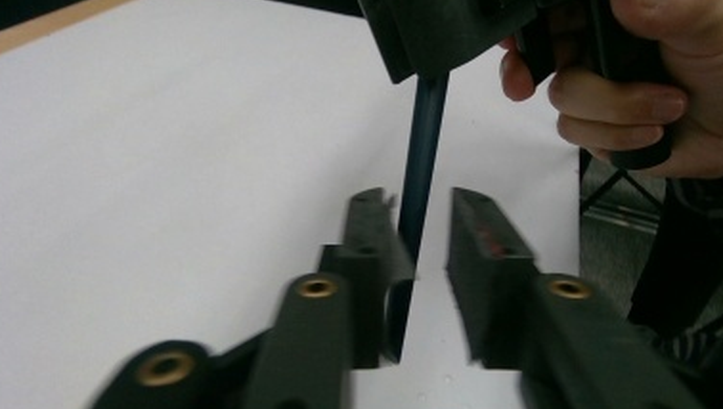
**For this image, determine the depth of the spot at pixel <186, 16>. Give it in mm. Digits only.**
468

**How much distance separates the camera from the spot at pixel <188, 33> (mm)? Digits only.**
436

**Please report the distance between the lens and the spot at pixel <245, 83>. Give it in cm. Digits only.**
36.8

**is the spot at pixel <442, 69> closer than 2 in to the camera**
no

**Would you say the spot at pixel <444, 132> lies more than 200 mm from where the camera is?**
yes

